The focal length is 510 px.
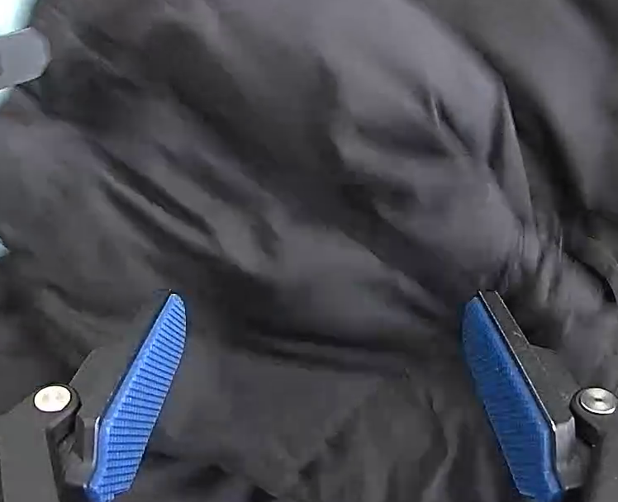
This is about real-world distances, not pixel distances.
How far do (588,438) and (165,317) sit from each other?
0.278 ft

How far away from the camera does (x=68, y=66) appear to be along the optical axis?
182mm

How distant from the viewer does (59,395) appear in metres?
0.078

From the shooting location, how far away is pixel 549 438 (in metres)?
0.070

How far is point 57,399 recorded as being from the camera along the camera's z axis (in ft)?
0.254

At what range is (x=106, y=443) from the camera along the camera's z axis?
73 millimetres

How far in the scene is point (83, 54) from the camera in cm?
17.8

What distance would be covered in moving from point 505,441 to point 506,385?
0.036 ft

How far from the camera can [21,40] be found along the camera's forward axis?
0.470 ft

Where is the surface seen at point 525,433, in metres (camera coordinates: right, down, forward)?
(0.036, 0.032, 0.077)

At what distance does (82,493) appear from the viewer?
0.216 feet

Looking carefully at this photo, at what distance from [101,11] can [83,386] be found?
15.8 cm

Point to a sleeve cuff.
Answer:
(584, 305)

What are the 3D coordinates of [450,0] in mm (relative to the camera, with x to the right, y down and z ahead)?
(58, -101, 184)
